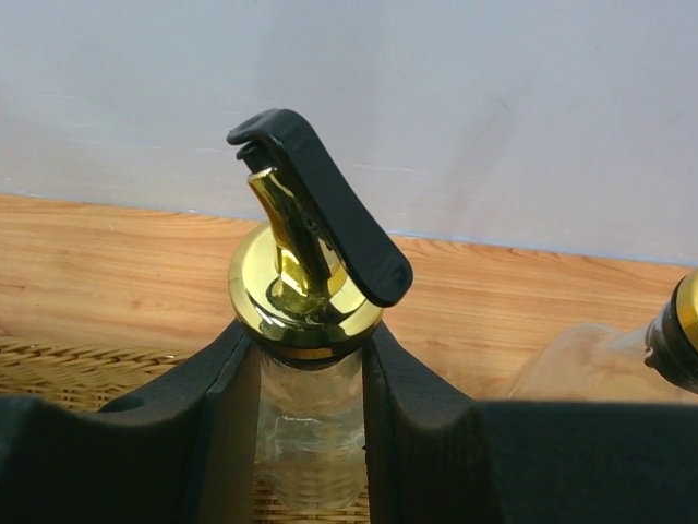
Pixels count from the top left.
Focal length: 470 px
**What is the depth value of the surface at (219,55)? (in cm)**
29.3 centimetres.

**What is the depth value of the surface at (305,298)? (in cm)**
10.6 centimetres.

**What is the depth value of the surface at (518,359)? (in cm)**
38.0 centimetres.

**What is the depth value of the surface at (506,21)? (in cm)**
25.9 centimetres.

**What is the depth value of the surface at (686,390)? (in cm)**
12.9 centimetres.

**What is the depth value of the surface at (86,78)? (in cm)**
31.7 centimetres.

